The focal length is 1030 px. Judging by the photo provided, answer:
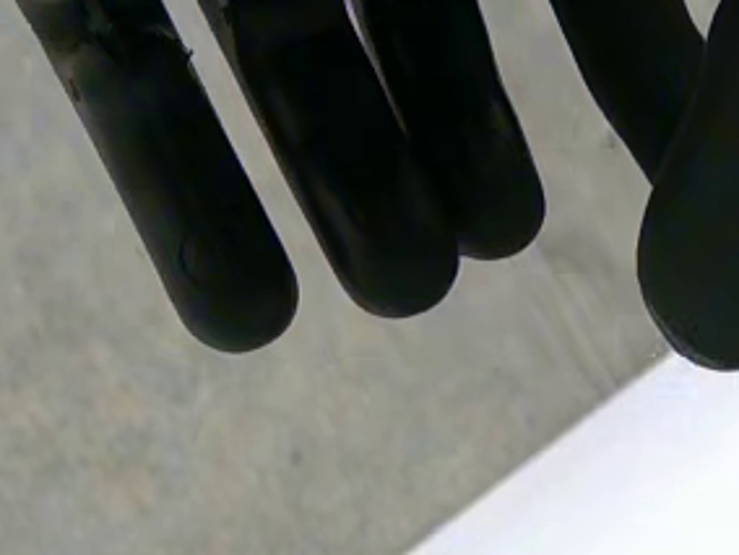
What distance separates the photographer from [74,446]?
2.224ft

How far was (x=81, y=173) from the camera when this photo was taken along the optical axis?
673 mm

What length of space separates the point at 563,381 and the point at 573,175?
0.485ft

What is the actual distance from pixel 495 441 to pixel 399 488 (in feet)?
0.246

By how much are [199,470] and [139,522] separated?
5.0 cm

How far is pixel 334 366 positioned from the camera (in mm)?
700

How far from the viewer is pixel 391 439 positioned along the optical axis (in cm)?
70.8

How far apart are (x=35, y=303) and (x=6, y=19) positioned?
0.173 metres

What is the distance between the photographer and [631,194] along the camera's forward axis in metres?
0.728

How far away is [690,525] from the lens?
1.585ft

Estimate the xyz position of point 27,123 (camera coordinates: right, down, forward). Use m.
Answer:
(-0.205, -0.093, 0.667)

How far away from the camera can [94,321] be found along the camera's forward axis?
677 millimetres

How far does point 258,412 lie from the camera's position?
69.4 cm

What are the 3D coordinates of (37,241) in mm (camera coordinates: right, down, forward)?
(-201, -22, 671)

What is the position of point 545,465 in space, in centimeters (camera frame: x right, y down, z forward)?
(12.1, 13.0, 69.3)

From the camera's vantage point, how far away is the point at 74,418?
0.677 meters

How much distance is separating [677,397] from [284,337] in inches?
10.35

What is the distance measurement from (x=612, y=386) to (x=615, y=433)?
78 mm
